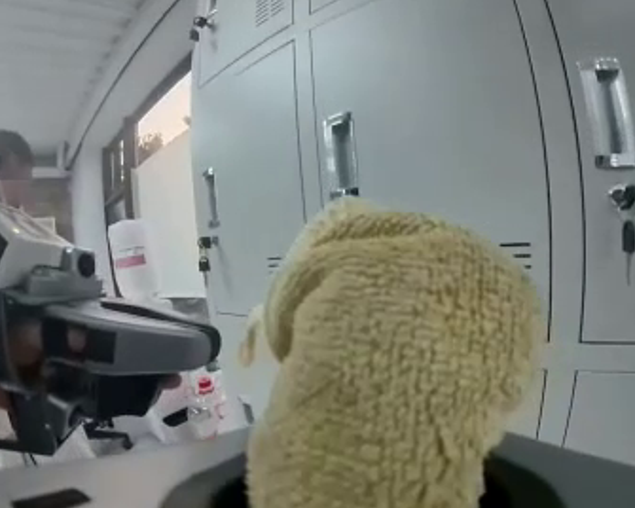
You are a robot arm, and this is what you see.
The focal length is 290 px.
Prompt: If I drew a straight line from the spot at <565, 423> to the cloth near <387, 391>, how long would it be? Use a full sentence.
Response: The real-world distance between the spot at <565, 423> and the cloth near <387, 391> is approximately 32 cm.

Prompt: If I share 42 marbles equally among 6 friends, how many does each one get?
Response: Each friend gets 7 marbles.

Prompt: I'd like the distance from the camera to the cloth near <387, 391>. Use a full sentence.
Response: The camera is separated from the cloth near <387, 391> by 6 cm.

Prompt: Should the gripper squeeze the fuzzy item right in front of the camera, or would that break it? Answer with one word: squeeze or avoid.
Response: Squeeze

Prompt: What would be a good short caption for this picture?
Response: A yellow cloth before grey lockers

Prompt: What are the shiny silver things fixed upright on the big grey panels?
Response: Door handles

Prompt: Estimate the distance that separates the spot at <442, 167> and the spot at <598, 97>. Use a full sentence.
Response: A straight line from the spot at <442, 167> to the spot at <598, 97> would be 17 cm long.

